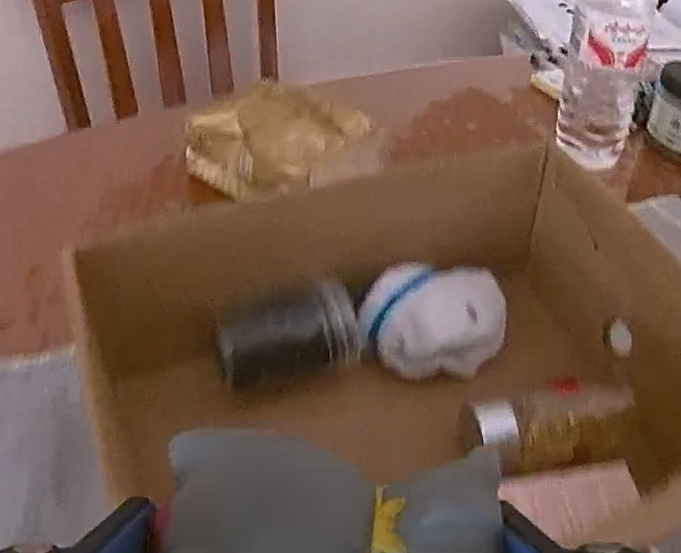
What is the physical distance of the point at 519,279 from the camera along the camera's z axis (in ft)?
1.56

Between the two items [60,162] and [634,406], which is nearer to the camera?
[634,406]

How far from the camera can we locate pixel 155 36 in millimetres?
1055

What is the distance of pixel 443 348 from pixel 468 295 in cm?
3.6

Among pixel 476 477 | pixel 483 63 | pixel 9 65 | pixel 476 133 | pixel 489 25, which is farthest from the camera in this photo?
pixel 489 25

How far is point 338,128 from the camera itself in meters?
0.50

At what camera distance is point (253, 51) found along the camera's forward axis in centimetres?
115.1

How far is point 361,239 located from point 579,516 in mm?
194

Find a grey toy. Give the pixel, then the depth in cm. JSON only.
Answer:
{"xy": [291, 543], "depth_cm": 11.9}

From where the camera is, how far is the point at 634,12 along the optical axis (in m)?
0.49

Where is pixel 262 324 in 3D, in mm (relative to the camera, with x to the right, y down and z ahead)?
(-41, 25, 378)

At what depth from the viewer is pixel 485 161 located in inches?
15.94

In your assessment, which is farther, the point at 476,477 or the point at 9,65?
the point at 9,65

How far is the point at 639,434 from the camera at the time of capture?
386mm

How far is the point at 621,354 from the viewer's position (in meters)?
0.40

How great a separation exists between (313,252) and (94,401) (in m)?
0.17

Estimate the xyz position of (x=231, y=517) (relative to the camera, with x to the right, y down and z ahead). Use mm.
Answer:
(-19, 43, 122)

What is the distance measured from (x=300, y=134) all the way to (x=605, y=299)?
23.7 centimetres
